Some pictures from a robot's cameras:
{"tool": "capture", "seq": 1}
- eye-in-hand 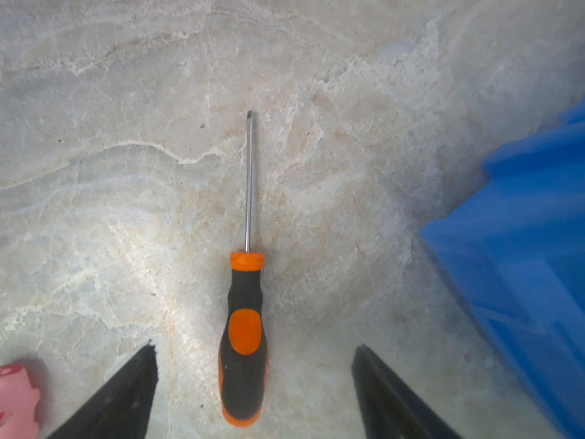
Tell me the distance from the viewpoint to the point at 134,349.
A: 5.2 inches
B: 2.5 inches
A: 5.2 inches

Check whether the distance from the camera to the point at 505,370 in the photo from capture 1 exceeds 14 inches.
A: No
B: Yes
A: No

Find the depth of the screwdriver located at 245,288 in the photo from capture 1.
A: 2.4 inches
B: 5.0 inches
B: 5.0 inches

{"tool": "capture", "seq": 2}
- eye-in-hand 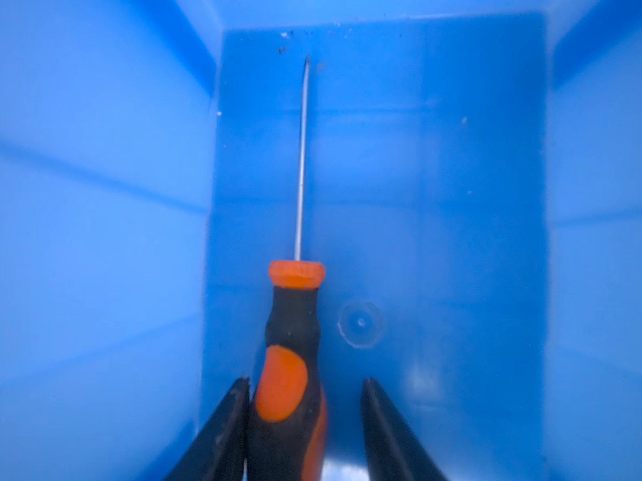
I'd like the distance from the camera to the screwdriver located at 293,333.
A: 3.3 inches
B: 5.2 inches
A: 3.3 inches

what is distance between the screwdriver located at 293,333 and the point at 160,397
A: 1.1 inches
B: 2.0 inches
B: 2.0 inches

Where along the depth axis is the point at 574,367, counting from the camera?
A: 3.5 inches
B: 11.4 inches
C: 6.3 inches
A: 3.5 inches

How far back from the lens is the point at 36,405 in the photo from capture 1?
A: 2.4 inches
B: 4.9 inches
B: 4.9 inches

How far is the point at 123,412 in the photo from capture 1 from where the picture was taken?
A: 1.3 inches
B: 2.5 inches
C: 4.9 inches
B: 2.5 inches

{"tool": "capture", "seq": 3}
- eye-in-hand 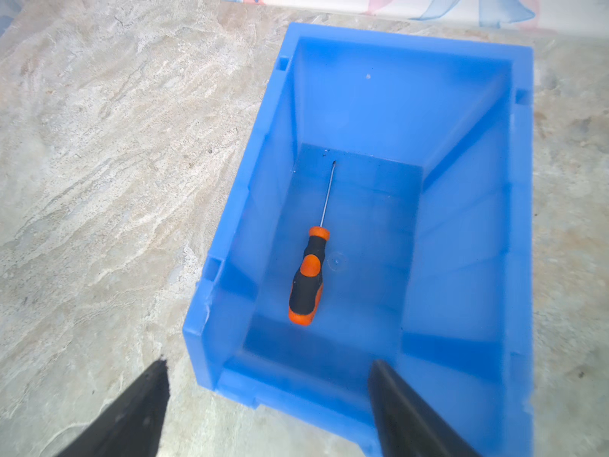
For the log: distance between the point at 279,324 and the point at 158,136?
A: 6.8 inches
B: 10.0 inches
B: 10.0 inches

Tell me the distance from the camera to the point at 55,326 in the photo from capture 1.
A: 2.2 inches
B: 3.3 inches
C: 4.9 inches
C: 4.9 inches

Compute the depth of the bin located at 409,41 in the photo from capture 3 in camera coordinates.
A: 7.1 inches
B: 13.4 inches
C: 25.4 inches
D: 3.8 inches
A: 7.1 inches

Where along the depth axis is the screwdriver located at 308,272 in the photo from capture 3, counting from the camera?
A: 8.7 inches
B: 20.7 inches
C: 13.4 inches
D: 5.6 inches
A: 8.7 inches

